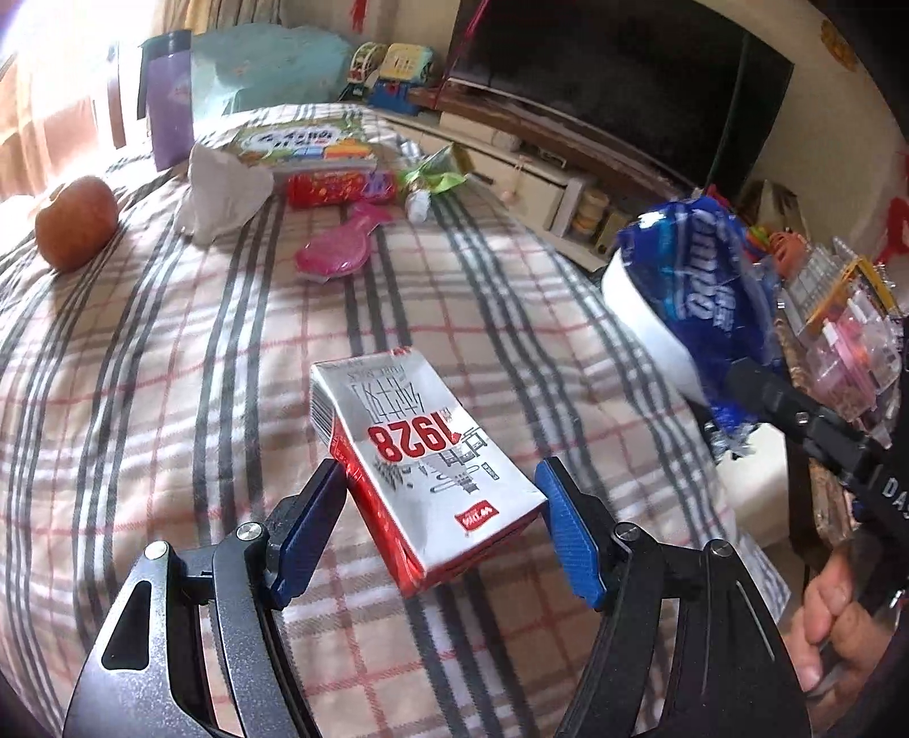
Question: More than 0.12 m wide: is that true of the milk carton?
Answer: Nope.

Question: What's the straight distance from the tissue located at (224, 189) over to the pink wrapper located at (336, 256)?
Answer: 0.109 m.

Question: Which object, the plaid bed cover or the tissue, has more distance to the camera?
Answer: The tissue.

Question: what is distance between the green wrapper located at (435, 179) and the plaid bed cover located at (170, 352)
Answer: 0.240 m.

Question: So which is further, the pink wrapper located at (336, 256) or the green wrapper located at (435, 179)?
Answer: The green wrapper.

